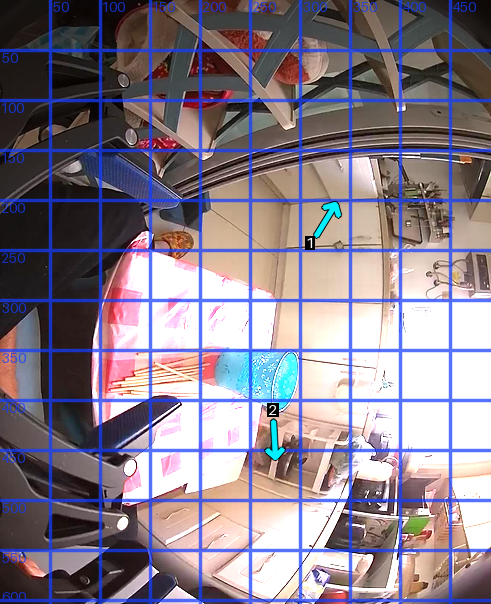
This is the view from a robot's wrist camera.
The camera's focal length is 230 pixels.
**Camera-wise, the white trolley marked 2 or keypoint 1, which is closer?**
Of keypoint 1 and the white trolley marked 2, the one nearer the lens is the white trolley marked 2.

